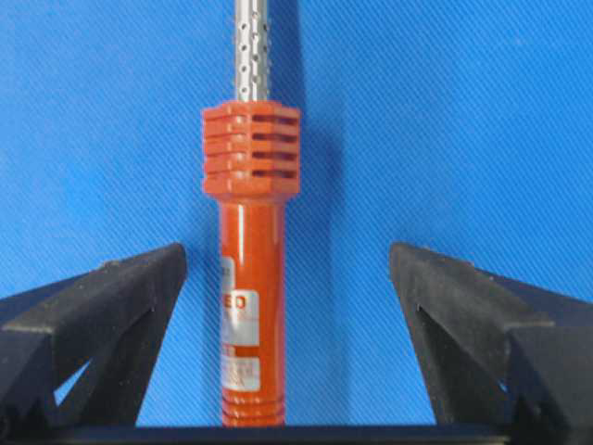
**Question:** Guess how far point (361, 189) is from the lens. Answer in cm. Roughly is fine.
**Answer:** 16 cm

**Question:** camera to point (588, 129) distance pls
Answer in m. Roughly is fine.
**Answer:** 0.16 m

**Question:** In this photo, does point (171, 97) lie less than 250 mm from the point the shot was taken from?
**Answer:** yes

